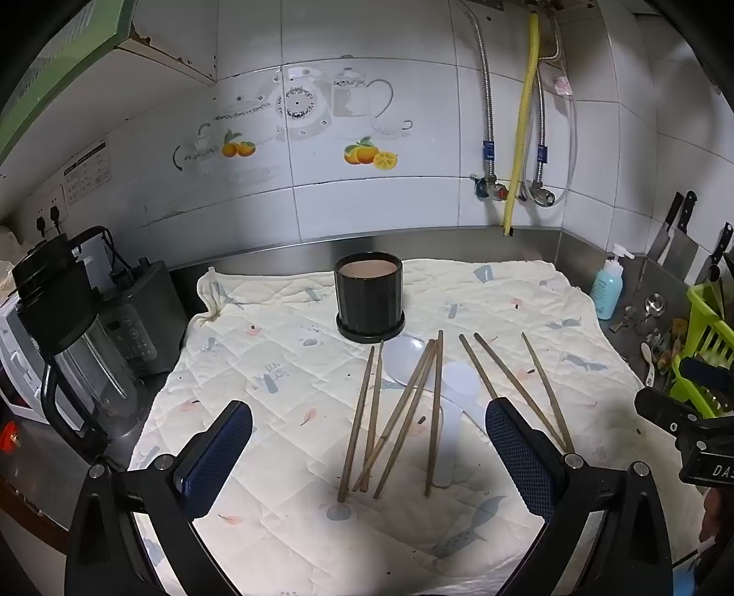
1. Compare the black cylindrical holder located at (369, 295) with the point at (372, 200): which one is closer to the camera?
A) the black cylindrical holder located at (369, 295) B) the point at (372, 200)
A
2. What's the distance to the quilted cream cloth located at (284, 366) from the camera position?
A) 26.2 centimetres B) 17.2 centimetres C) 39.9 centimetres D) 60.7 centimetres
C
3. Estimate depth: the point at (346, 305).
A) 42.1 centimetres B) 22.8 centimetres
A
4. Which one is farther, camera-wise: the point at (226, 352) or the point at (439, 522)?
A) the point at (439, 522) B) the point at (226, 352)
B
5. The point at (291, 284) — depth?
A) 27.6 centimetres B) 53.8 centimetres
B
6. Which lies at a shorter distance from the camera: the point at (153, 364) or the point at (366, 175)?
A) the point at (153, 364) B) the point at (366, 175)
A
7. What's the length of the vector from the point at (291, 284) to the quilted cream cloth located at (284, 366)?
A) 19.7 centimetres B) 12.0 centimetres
A
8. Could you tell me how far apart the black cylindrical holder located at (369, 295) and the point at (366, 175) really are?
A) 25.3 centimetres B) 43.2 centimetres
A
